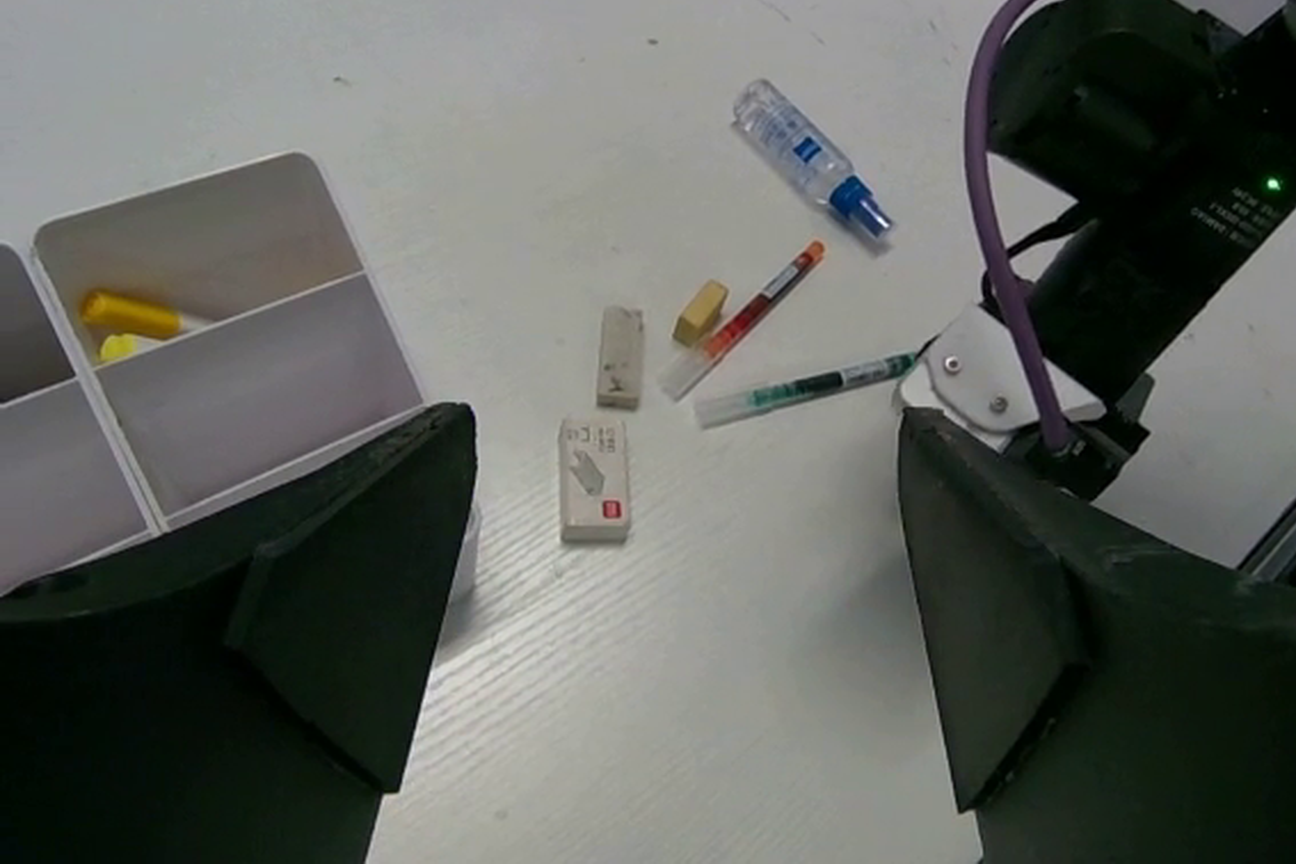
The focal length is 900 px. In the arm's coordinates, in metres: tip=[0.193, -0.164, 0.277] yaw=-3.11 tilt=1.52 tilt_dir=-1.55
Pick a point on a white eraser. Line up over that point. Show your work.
White eraser: at (595, 481)
Going straight down, the gripper lands at: (544, 751)
Gap right in the picture ≈ 0.010 m
Gap up in the picture ≈ 0.112 m
Picture right, in the arm's axes = (cos(yaw), sin(yaw)) = (cos(-3.11), sin(-3.11)) = (-1.000, -0.032)
Picture up, in the arm's axes = (-sin(yaw), cos(yaw)) = (0.032, -1.000)
Move = gap right × picture right + gap up × picture up = 0.010 × (-1.000, -0.032) + 0.112 × (0.032, -1.000) = (-0.006, -0.112) m
Target = tip + move = (0.193, -0.164) + (-0.006, -0.112) = (0.187, -0.276) m
Length of the move = √((-0.006)² + (-0.112)²) = 0.112 m
Lined up before the move (within 0.02 m)? 0.112 ≥ 0.02, so no
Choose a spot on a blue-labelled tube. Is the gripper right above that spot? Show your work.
Blue-labelled tube: at (801, 152)
Going straight down, the gripper lands at: (544, 751)
Gap right in the picture ≈ 0.116 m
Gap up in the picture ≈ 0.340 m
Picture right, in the arm's axes = (cos(yaw), sin(yaw)) = (cos(-3.11), sin(-3.11)) = (-1.000, -0.032)
Picture up, in the arm's axes = (-sin(yaw), cos(yaw)) = (0.032, -1.000)
Move = gap right × picture right + gap up × picture up = 0.116 × (-1.000, -0.032) + 0.340 × (0.032, -1.000) = (-0.105, -0.344) m
Target = tip + move = (0.193, -0.164) + (-0.105, -0.344) = (0.088, -0.508) m
Length of the move = √((-0.105)² + (-0.344)²) = 0.360 m
Lined up (within 0.02 m)? 0.360 ≥ 0.02, so no
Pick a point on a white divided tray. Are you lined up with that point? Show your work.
White divided tray: at (257, 366)
Going straight down, the gripper lands at: (544, 751)
Gap right in the picture ≈ -0.128 m
Gap up in the picture ≈ 0.112 m
Picture right, in the arm's axes = (cos(yaw), sin(yaw)) = (cos(-3.11), sin(-3.11)) = (-1.000, -0.032)
Picture up, in the arm's axes = (-sin(yaw), cos(yaw)) = (0.032, -1.000)
Move = gap right × picture right + gap up × picture up = -0.128 × (-1.000, -0.032) + 0.112 × (0.032, -1.000) = (0.132, -0.108) m
Target = tip + move = (0.193, -0.164) + (0.132, -0.108) = (0.325, -0.272) m
Length of the move = √(0.132² + (-0.108)²) = 0.171 m
Lined up (within 0.02 m)? 0.171 ≥ 0.02, so no
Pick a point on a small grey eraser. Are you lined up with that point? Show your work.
Small grey eraser: at (618, 355)
Going straight down, the gripper lands at: (544, 751)
Gap right in the picture ≈ 0.016 m
Gap up in the picture ≈ 0.186 m
Picture right, in the arm's axes = (cos(yaw), sin(yaw)) = (cos(-3.11), sin(-3.11)) = (-1.000, -0.032)
Picture up, in the arm's axes = (-sin(yaw), cos(yaw)) = (0.032, -1.000)
Move = gap right × picture right + gap up × picture up = 0.016 × (-1.000, -0.032) + 0.186 × (0.032, -1.000) = (-0.010, -0.187) m
Target = tip + move = (0.193, -0.164) + (-0.010, -0.187) = (0.183, -0.351) m
Length of the move = √((-0.010)² + (-0.187)²) = 0.187 m
Lined up (within 0.02 m)? 0.187 ≥ 0.02, so no
